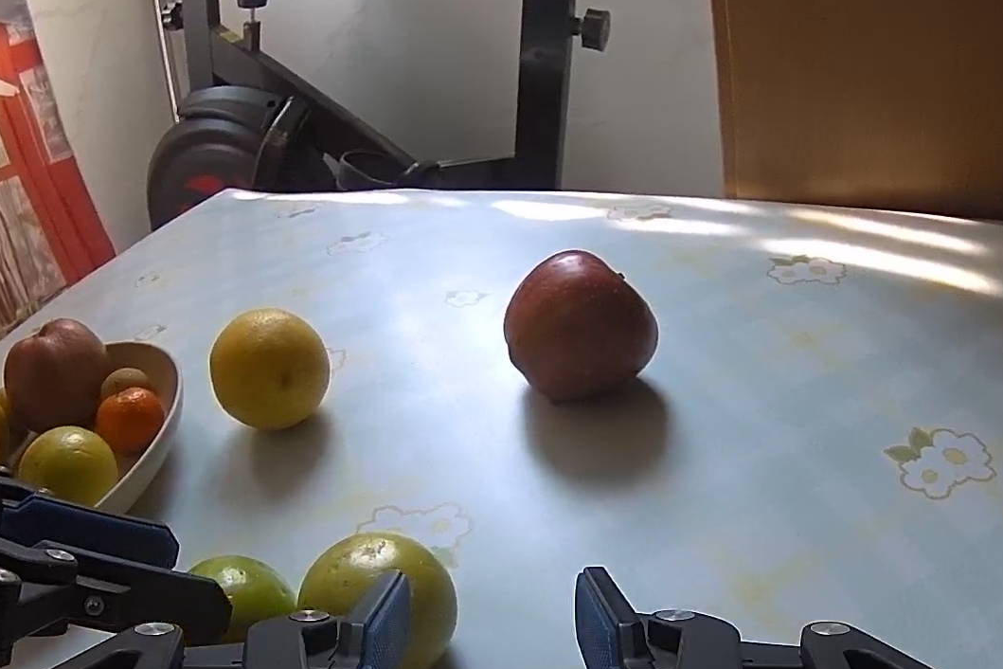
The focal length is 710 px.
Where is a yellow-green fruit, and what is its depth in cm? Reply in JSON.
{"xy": [337, 578], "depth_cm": 18.7}
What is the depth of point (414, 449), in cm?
29.7
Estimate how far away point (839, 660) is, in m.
0.077
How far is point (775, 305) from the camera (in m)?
0.338
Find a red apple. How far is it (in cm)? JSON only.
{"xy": [580, 331], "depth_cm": 26.7}
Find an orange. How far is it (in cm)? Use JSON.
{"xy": [133, 416], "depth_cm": 31.0}
